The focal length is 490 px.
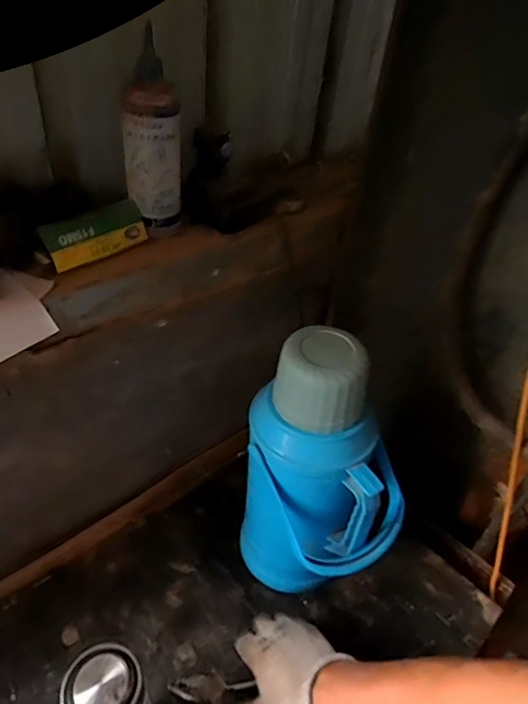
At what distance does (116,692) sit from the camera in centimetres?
42.2

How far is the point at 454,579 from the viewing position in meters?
0.71

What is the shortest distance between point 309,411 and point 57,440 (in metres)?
0.32

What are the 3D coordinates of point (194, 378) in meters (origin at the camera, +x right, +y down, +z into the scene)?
(-0.099, 0.037, 0.704)

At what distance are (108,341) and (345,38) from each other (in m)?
0.58

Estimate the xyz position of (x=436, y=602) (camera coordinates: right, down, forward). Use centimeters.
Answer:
(23.8, 34.6, 68.2)

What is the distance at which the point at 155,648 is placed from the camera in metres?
0.62

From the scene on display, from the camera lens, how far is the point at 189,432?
0.76 meters

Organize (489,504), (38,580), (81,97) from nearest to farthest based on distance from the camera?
(81,97) → (38,580) → (489,504)

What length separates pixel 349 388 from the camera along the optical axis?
0.49 m

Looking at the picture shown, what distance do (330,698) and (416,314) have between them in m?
0.49

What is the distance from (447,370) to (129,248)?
0.44 m

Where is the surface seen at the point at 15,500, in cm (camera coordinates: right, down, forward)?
(-31.7, 18.9, 62.8)

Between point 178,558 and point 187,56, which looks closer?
point 187,56

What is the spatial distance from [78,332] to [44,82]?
27.5cm

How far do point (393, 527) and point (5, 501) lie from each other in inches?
19.01

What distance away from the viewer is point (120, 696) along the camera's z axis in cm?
42.0

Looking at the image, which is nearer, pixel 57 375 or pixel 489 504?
pixel 57 375

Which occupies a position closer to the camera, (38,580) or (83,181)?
(83,181)

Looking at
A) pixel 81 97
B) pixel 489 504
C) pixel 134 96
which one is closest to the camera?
pixel 134 96

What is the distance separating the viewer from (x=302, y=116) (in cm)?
77.2

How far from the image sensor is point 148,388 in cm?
65.4

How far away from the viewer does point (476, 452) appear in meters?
0.79
